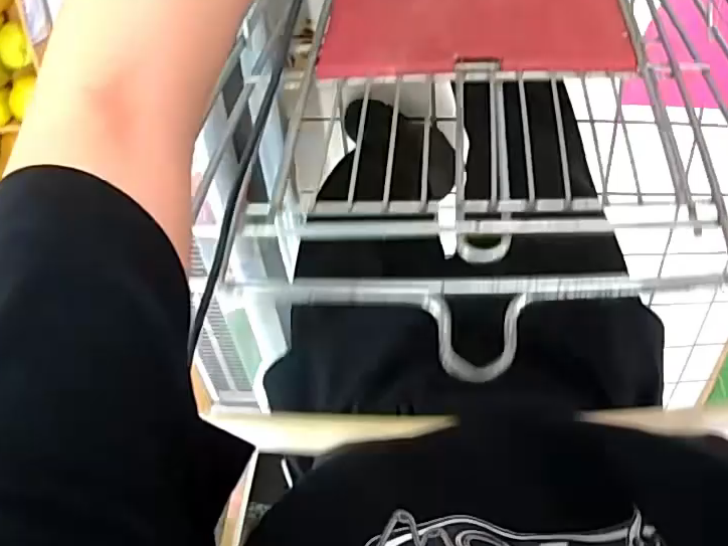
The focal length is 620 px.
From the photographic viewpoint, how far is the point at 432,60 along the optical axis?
47.3 centimetres

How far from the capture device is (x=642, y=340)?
0.528m

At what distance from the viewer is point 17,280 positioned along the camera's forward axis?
0.550 feet

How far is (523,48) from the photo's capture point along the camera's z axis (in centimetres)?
46.3

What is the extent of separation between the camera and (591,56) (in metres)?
0.449

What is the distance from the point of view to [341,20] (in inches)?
20.25
